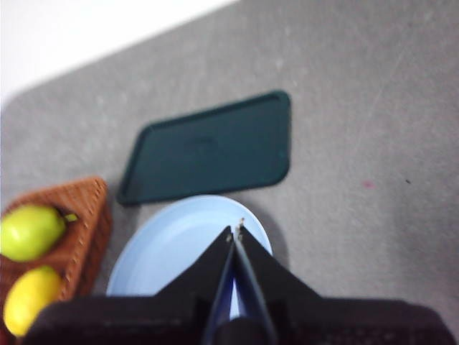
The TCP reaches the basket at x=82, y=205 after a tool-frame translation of 22.5 centimeters to the left, 14.7 centimeters down and 32.5 centimeters forward.
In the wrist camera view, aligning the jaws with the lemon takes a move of 24.2 centimeters to the left and 20.4 centimeters down.
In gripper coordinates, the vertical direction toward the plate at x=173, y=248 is down.
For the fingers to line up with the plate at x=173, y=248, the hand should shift 7.8 centimeters to the left.
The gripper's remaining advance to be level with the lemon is 19.7 centimeters.
